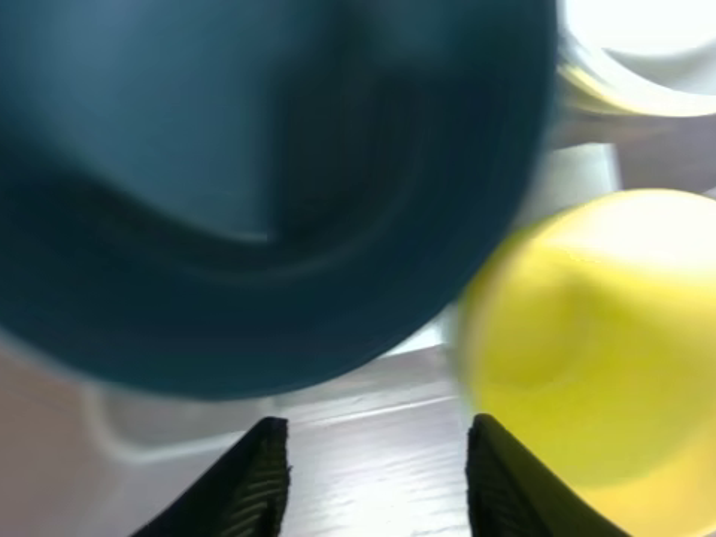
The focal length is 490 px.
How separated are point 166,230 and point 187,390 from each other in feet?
0.247

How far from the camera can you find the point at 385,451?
0.215 m

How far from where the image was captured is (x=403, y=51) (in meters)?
0.164

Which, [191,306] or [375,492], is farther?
[375,492]

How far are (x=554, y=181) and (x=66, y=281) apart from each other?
0.182 meters

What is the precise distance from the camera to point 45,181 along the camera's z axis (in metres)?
0.152

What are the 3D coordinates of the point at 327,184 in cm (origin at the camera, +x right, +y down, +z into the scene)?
(-1.1, -3.0, 17.5)

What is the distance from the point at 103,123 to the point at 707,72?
215 mm

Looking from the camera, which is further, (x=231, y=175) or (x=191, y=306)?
(x=231, y=175)

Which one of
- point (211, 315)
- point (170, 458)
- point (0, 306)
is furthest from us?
point (170, 458)

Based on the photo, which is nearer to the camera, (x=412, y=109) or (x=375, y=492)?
(x=412, y=109)

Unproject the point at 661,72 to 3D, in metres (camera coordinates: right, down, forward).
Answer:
(0.117, -0.076, 0.184)

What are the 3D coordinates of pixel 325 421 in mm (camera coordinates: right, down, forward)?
(-14, 67, 214)

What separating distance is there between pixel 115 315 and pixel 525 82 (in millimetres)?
125

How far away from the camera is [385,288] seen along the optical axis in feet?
0.459

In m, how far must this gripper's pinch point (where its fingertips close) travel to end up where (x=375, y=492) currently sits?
0.138

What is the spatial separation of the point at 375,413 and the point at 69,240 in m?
0.137

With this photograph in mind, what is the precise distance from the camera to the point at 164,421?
0.213 m

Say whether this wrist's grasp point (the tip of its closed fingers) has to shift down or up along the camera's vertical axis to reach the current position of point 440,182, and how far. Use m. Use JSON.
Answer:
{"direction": "up", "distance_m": 0.060}

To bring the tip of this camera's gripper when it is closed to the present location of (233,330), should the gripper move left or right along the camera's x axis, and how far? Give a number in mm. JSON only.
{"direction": "left", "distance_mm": 37}

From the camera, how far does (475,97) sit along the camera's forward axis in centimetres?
13.9

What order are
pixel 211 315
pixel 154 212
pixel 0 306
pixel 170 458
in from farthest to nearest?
1. pixel 170 458
2. pixel 154 212
3. pixel 211 315
4. pixel 0 306

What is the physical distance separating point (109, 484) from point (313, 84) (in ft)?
0.628

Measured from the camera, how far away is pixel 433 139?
157mm

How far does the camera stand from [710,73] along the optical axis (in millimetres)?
170

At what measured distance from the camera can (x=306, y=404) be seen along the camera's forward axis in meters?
0.213

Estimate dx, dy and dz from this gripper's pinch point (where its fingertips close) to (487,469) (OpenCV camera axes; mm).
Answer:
(20, -2, -18)
